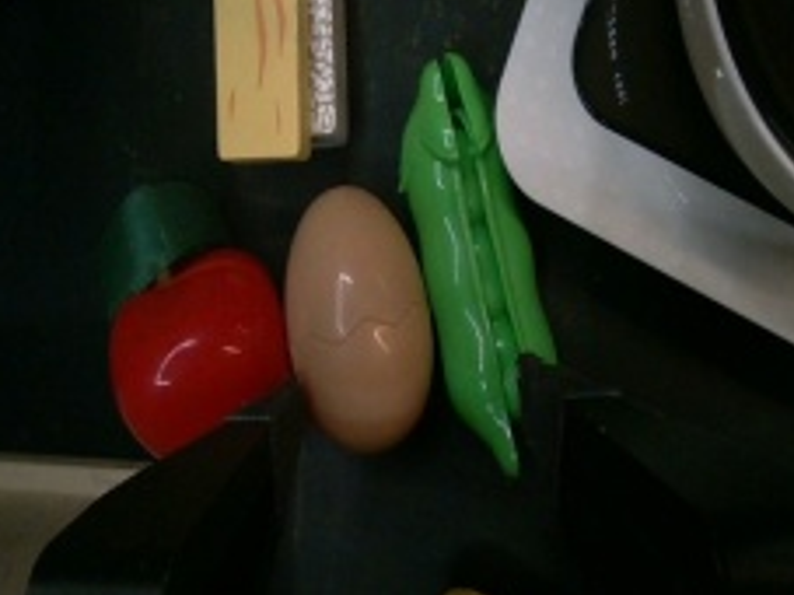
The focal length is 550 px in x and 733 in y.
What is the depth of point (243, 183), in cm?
20.1
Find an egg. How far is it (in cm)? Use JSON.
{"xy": [362, 316], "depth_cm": 14.6}
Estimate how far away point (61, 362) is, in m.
0.22
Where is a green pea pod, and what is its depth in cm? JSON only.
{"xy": [477, 260], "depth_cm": 16.0}
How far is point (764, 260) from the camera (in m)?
0.14
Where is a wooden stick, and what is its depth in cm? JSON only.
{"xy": [278, 1], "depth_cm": 16.1}
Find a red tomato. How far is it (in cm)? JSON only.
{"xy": [194, 355], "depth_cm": 15.8}
